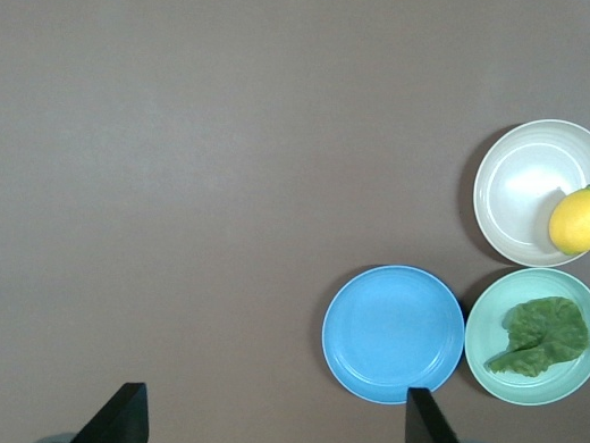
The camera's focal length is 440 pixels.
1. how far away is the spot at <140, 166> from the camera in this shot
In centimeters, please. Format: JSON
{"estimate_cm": 61.2}
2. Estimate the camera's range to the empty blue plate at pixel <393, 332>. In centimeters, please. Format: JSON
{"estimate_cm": 61.7}
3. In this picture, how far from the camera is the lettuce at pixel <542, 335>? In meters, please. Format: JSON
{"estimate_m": 0.600}
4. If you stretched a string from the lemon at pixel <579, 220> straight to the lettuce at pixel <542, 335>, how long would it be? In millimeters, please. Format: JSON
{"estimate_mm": 169}
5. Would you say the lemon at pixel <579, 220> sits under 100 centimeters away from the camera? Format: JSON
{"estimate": true}
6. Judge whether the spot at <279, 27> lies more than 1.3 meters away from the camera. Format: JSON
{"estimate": false}
